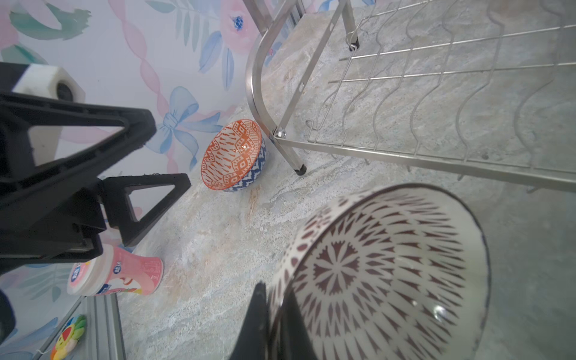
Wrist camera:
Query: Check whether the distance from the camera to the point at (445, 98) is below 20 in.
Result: Yep.
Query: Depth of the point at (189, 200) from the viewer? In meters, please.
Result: I'd estimate 0.407 m.
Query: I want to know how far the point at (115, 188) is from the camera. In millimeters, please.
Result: It's roughly 198 mm from the lens.
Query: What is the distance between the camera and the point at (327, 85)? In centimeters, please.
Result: Maybe 34.3 cm.
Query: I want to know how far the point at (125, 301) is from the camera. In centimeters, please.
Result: It's 37.9 cm away.
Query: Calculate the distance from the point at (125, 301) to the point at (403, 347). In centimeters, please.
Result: Roughly 45.5 cm.
